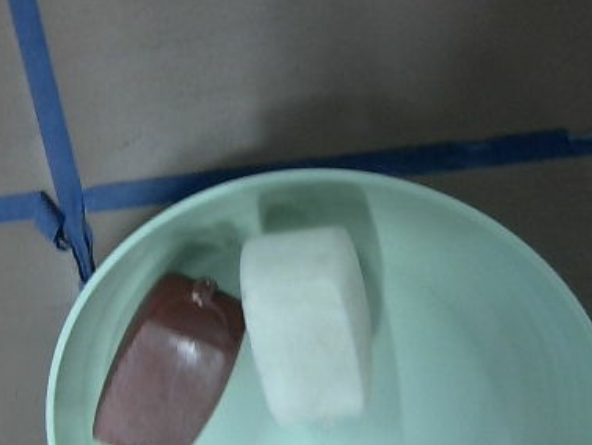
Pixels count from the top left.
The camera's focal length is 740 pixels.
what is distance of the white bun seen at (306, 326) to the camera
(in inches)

Roughly 9.0 inches.

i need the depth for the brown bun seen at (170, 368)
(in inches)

Roughly 9.7 inches.

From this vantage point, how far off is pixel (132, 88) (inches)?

Roughly 10.3 inches.

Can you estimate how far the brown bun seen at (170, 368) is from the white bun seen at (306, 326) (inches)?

Roughly 2.0 inches.

